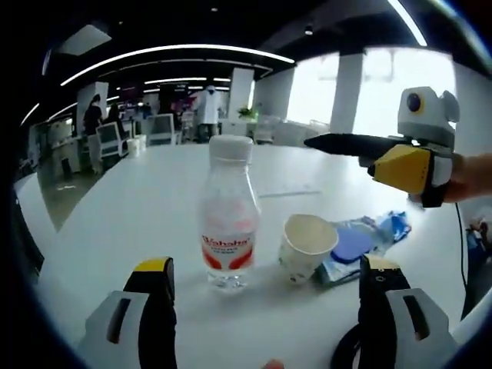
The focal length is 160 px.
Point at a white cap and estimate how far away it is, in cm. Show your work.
Position in the image: (226, 146)
Opposite edges: (209, 146), (252, 149)
Span in pixels = √((252 − 209)² + (149 − 146)²) = 43 px
Real span ≈ 3.0 cm
Distance = focal length × real span / span in pixels = 160 × 3.0 / 43 = 11.2 cm
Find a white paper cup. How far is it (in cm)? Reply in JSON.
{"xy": [310, 237], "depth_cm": 19.8}
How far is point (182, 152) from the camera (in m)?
0.67
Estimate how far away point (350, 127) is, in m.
2.37
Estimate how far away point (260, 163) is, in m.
0.64
